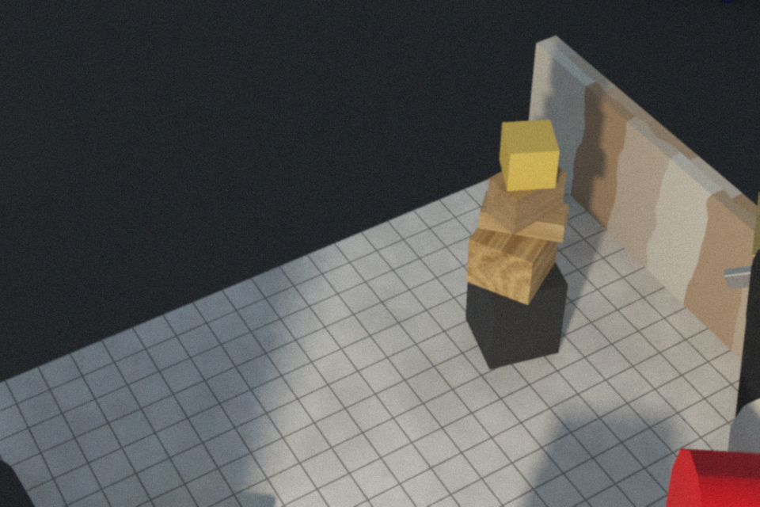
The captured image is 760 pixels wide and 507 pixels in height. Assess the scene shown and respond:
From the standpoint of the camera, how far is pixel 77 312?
2.159 metres

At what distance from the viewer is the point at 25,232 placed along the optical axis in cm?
229.8

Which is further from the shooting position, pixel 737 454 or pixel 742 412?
pixel 742 412

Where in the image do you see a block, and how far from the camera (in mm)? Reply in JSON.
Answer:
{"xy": [522, 202], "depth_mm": 850}

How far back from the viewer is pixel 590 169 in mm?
1049

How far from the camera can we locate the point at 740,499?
52.5 cm

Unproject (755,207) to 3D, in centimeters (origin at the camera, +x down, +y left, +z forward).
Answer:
(-3.3, -26.9, 90.7)

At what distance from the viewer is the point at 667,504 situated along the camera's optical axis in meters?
0.602

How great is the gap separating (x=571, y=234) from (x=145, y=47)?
1.809 metres

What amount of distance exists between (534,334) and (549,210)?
0.366 feet

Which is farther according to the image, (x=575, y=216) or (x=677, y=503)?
(x=575, y=216)

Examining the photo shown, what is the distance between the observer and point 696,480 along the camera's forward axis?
1.758ft

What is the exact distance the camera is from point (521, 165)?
836mm

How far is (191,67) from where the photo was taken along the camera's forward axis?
2.641 metres

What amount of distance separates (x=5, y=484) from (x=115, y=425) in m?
0.088

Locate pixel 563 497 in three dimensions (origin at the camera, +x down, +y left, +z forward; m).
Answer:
(0.169, -0.127, 0.876)

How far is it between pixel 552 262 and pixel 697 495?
1.324 ft

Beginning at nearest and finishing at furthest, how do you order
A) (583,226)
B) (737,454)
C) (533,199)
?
1. (737,454)
2. (533,199)
3. (583,226)
